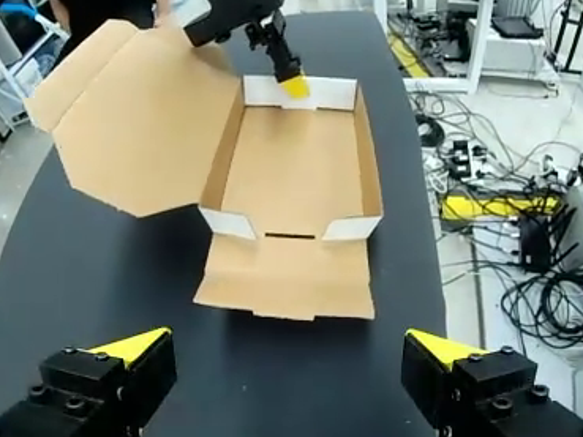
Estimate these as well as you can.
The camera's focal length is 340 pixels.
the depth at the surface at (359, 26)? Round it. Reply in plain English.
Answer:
Roughly 59 cm from the viewpoint.
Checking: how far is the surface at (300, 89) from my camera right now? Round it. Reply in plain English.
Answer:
The camera is 37 cm from the surface at (300, 89).
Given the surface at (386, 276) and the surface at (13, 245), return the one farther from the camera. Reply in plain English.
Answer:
The surface at (13, 245) is further away.
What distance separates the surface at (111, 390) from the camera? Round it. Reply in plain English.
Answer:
Depth: 7 cm.
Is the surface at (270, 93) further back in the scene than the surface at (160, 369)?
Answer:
Yes.
